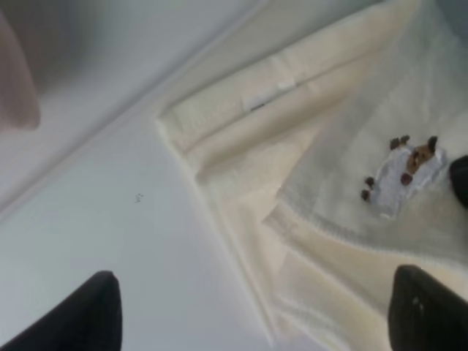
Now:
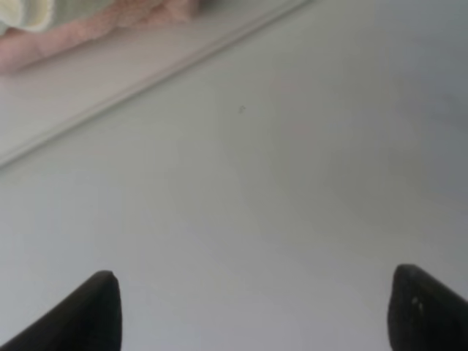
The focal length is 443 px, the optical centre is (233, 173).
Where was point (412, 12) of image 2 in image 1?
[337, 54]
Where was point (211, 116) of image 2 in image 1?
[106, 234]
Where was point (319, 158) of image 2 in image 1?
[238, 254]
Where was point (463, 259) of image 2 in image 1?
hidden
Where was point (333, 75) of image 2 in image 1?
[245, 155]
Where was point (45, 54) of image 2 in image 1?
out of view
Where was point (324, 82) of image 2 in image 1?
[236, 165]
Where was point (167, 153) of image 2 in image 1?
[61, 289]
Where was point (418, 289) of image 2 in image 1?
on the gripper
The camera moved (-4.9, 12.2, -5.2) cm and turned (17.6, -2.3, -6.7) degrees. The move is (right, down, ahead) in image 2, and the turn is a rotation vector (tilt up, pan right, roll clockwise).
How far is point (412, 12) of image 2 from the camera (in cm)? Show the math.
Match in image 1: (337, 54)
Lens distortion: small
With the camera's turn undone = (337, 54) rotated by (-17.6, 2.3, 6.7) degrees = (358, 206)
Parallax in y = 206 - 12 = 194 px
Pixels from centre = 206 - 173 = 33 px
Depth = (focal length * move down - pixels from centre * move ahead) / parallax = (443 * 12.2 - 33 * (-5.2)) / 194 = (5404.6 - (-171.6)) / 194 = 5576.2 / 194 = 28.7 cm
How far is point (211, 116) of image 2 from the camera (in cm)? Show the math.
Match in image 1: (106, 234)
Lens distortion: small
With the camera's turn undone = (106, 234) rotated by (-17.6, 2.3, 6.7) degrees = (100, 365)
Parallax in y = 365 - 116 = 249 px
Pixels from centre = 365 - 173 = 192 px
Depth = (focal length * move down - pixels from centre * move ahead) / parallax = (443 * 12.2 - 192 * (-5.2)) / 249 = (5404.6 - (-998.4)) / 249 = 6403 / 249 = 25.7 cm
